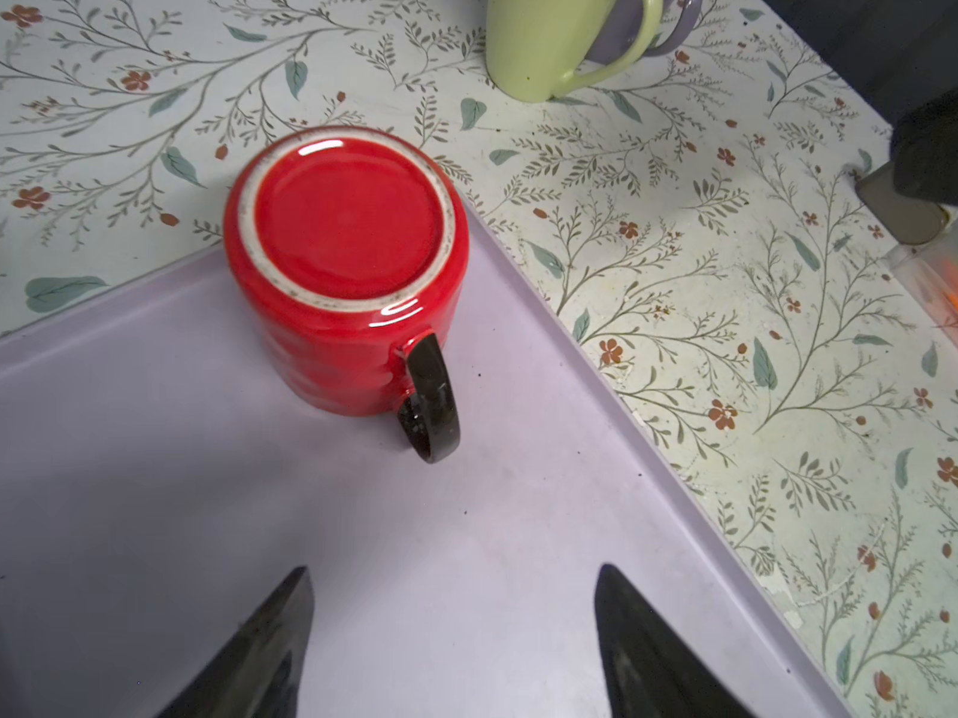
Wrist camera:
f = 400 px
[request] which is closer to the gripper's fingertips, the mug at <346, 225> or the lilac tray at <119, 480>? give the object's name.
Options: the lilac tray | the mug
[reply] the mug
[request] I need the handle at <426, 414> at the lilac tray at <119, 480>. Do I move it left or right in the picture?
Options: right | left
[reply] left
[request] To put the handle at the mug, which way in the frame must it move? Answer with up or down.
Options: down | up
[reply] up
